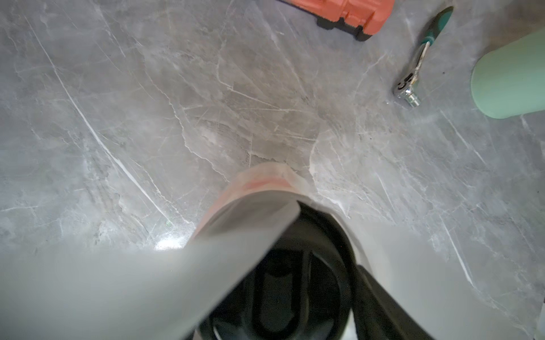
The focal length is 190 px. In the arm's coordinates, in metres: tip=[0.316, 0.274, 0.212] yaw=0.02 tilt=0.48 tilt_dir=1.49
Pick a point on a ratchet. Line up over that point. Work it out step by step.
Ratchet: at (413, 82)
Where the gripper would land: (265, 207)
Error right in the image: about 0.219 m
Error up in the image: about 0.179 m
Image right, in the arm's axes = (cos(yaw), sin(yaw)) = (cos(0.02), sin(0.02)) = (1.000, 0.020)
Image up, in the arm's axes = (-sin(yaw), cos(yaw)) = (-0.020, 1.000)
Move = error right * image right + error up * image up = 0.219 * (1.000, 0.020) + 0.179 * (-0.020, 1.000) = (0.215, 0.183) m
Goal = tip + move = (0.316, 0.274) + (0.215, 0.183) = (0.531, 0.457) m
Distance to move = sqrt(0.215^2 + 0.183^2) = 0.282 m
Lined up to begin with (within 0.02 m)? 0.282 >= 0.02, so no
